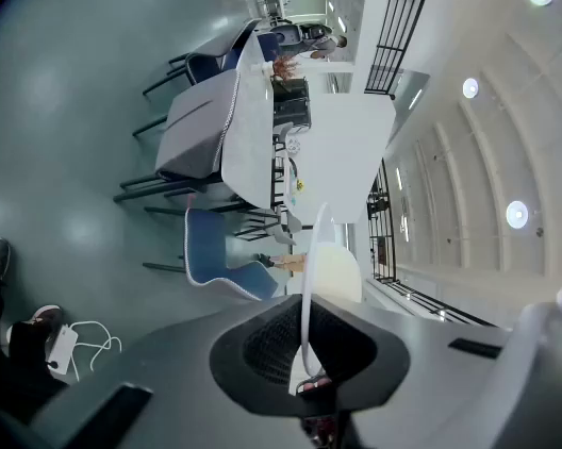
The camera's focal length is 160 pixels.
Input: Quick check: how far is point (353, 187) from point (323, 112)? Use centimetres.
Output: About 234.1 centimetres, straight-line.
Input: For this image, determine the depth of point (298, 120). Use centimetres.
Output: It's roughly 331.4 centimetres from the lens.
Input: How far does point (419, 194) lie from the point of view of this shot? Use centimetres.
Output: Estimated at 539.2 centimetres.
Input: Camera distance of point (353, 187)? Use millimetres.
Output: 3545 millimetres or so.
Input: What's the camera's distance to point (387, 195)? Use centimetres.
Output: It's roughly 480.9 centimetres from the lens.
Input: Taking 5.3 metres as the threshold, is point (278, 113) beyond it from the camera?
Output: no
